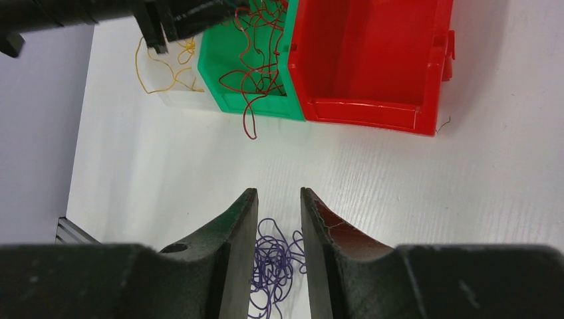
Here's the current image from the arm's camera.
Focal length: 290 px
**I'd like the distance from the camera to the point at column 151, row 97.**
Approx. 50.9 centimetres

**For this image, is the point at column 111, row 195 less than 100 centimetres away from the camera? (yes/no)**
Yes

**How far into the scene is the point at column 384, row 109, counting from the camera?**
Approx. 23.9 centimetres

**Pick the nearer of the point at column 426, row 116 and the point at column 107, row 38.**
The point at column 426, row 116

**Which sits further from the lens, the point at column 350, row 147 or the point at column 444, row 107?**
The point at column 350, row 147

